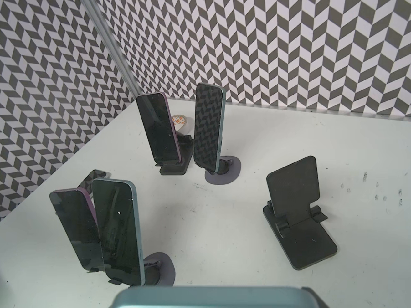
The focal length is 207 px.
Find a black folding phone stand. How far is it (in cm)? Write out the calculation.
Position in the image: (297, 217)
Endpoints: (285, 166), (309, 266)
Size in pixels = sqrt((309 - 285)^2 + (266 - 166)^2) = 103 px
True size ≈ 14.5 cm
Depth = focal length * true size / size in pixels = 207 * 14.5 / 103 = 29.1 cm
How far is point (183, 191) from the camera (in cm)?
46.7
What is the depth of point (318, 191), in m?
0.285
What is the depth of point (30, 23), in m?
0.579
